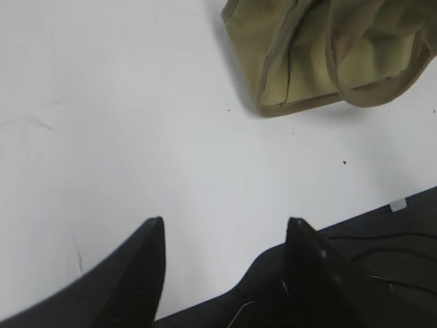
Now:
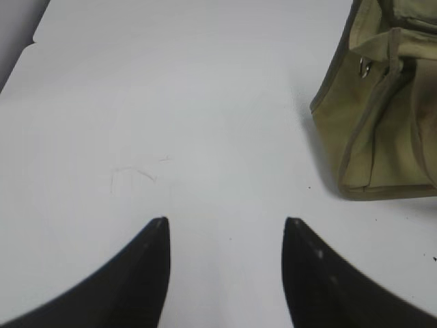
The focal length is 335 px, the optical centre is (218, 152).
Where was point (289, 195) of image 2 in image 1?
[210, 121]
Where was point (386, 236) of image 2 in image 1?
[302, 148]
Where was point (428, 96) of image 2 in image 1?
[344, 16]
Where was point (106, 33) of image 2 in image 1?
out of view
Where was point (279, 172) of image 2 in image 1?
[196, 96]
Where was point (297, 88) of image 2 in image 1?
out of view
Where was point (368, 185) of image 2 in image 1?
[284, 102]
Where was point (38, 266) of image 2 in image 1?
out of view
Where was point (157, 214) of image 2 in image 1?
[69, 167]
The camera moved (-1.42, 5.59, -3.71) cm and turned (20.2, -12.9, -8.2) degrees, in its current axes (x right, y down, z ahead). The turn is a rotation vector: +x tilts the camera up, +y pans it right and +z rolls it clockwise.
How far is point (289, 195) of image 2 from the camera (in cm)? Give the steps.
Same point in image 1: (210, 121)
Lens distortion: small
With the camera's turn undone = (210, 121) rotated by (-20.2, 12.9, 8.2) degrees = (284, 247)
Disparity in y = 247 - 195 = 52 px
Pixels from centre = 247 - 152 = 95 px
Depth = (focal length · move down - pixels from centre · move ahead) / disparity = (335 · 5.59 - 95 · (-3.71)) / 52 = (1872.65 - (-352.45)) / 52 = 2225.1 / 52 = 42.8 cm
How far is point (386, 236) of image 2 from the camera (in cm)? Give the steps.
Same point in image 1: (302, 148)
Lens distortion: small
With the camera's turn undone = (302, 148) rotated by (-20.2, 12.9, 8.2) degrees = (389, 297)
Disparity in y = 297 - 236 = 61 px
Pixels from centre = 297 - 152 = 145 px
Depth = (focal length · move down - pixels from centre · move ahead) / disparity = (335 · 5.59 - 145 · (-3.71)) / 61 = (1872.65 - (-537.95)) / 61 = 2410.6 / 61 = 39.5 cm
